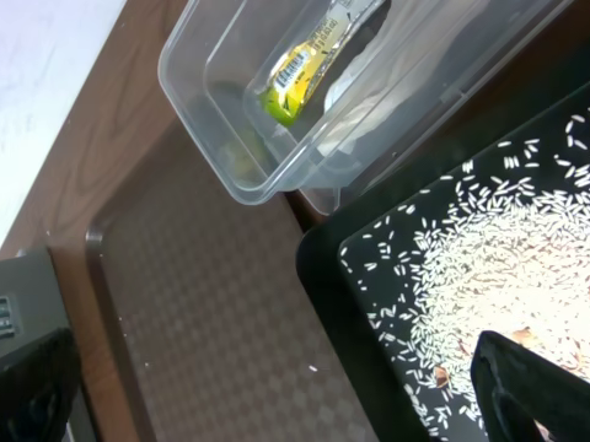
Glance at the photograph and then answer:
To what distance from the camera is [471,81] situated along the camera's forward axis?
0.787ft

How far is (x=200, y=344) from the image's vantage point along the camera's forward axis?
1.226ft

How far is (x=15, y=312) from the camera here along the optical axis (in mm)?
490

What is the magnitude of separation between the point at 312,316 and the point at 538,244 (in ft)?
0.509

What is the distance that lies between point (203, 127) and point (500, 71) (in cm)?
17.5

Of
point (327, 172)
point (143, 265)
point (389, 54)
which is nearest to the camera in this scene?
point (389, 54)

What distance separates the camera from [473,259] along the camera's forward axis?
0.240 metres

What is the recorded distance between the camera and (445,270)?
0.249 m

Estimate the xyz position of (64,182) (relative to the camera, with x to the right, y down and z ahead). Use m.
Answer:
(-0.320, -0.054, 0.533)

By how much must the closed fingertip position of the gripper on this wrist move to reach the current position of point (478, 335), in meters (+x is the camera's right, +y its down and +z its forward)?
(0.113, 0.033, 0.144)

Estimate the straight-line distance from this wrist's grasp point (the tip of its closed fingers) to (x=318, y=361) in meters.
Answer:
0.219

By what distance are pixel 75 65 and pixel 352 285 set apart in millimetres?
441

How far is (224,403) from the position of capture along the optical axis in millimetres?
357

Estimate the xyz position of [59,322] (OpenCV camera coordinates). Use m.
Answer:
(-0.317, 0.137, 0.517)

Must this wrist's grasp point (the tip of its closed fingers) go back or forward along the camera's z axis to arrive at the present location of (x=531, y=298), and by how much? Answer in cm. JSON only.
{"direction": "forward", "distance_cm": 12.8}

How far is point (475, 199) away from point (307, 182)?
105mm

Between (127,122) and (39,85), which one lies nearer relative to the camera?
(127,122)

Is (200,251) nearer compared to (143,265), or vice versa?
(200,251)

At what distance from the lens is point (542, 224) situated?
221 millimetres

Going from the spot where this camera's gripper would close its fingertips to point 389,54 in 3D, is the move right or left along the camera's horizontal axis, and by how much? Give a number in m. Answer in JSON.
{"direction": "right", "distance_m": 0.057}

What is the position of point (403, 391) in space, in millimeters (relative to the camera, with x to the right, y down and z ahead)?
(71, 112, 265)

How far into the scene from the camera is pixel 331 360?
0.295 m

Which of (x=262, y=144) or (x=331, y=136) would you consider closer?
(x=331, y=136)

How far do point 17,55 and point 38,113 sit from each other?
0.088m

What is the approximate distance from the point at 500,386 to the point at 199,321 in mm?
323

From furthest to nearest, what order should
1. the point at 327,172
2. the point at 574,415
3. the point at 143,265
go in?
1. the point at 143,265
2. the point at 327,172
3. the point at 574,415

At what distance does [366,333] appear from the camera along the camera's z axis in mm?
277
